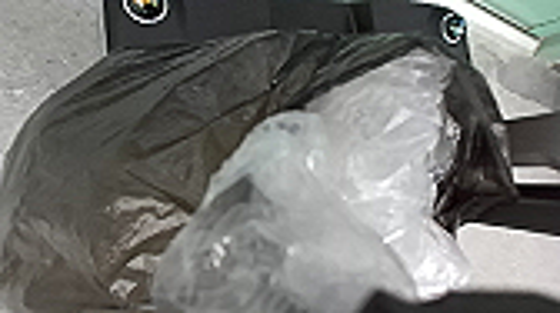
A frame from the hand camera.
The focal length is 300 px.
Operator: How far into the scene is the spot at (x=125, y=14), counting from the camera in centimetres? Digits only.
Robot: 41.7
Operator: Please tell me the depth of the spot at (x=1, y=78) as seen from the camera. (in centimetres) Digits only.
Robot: 60.1
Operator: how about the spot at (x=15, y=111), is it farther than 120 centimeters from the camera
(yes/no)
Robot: No
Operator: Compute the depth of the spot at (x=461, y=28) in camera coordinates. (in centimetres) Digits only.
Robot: 61.0
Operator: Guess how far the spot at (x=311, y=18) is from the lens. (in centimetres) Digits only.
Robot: 55.2
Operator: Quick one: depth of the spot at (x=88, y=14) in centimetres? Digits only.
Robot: 63.7
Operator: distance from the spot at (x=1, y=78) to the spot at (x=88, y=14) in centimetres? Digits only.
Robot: 21.0
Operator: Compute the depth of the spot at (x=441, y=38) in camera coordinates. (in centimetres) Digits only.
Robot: 59.7
